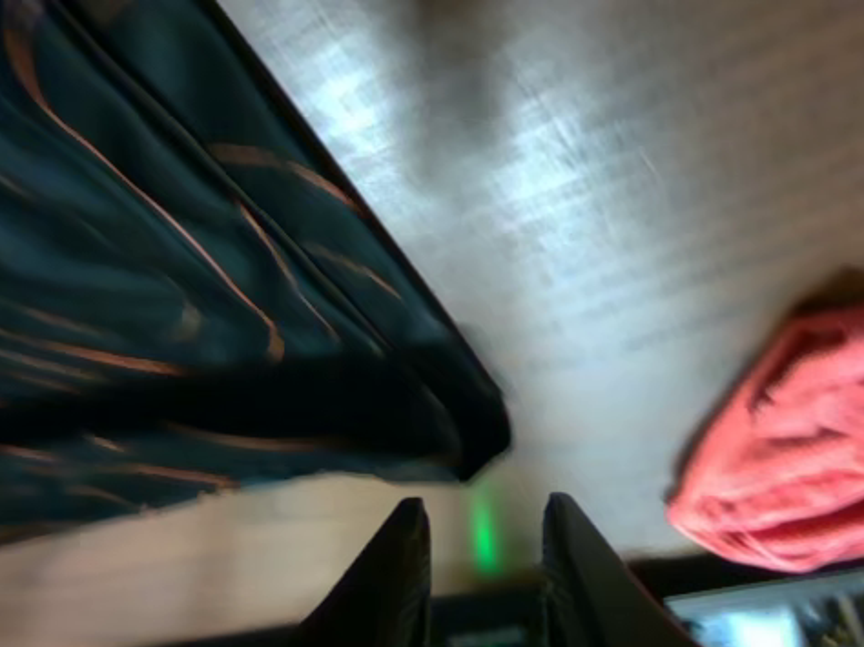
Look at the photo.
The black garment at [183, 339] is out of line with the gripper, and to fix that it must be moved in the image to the right.
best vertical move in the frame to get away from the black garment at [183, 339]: down
